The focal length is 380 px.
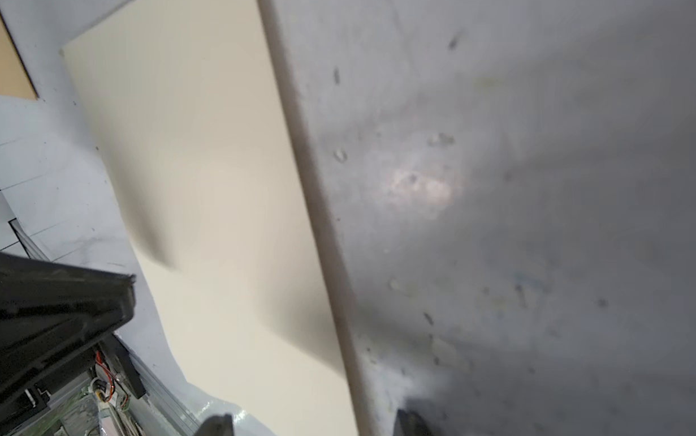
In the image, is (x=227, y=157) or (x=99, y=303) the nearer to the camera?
(x=227, y=157)

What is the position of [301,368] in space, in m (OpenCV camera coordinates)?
(-0.015, 0.045, 0.120)

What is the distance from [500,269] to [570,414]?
0.027 metres

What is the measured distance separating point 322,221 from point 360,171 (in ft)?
0.058

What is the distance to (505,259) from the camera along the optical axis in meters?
0.064

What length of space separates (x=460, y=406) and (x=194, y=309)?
11.5 cm

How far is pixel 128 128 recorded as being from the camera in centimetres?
12.1

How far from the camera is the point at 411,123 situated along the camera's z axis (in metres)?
0.062

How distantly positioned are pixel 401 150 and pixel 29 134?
25.5 cm

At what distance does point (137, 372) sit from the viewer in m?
0.327

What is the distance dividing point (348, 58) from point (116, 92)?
9.0cm

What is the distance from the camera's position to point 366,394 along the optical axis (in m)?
0.106

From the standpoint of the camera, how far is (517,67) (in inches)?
1.99

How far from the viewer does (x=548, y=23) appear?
4.7 centimetres

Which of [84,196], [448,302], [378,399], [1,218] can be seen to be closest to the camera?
[448,302]

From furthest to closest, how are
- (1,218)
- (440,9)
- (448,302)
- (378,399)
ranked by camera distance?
(1,218), (378,399), (448,302), (440,9)

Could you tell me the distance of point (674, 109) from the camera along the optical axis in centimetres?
4.4

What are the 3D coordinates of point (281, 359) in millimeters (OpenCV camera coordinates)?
(-23, 44, 126)

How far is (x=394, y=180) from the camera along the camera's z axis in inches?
2.73

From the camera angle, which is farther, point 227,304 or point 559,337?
point 227,304

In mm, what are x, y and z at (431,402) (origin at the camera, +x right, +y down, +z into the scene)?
(19, 40, 91)

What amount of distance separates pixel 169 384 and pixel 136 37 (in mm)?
231
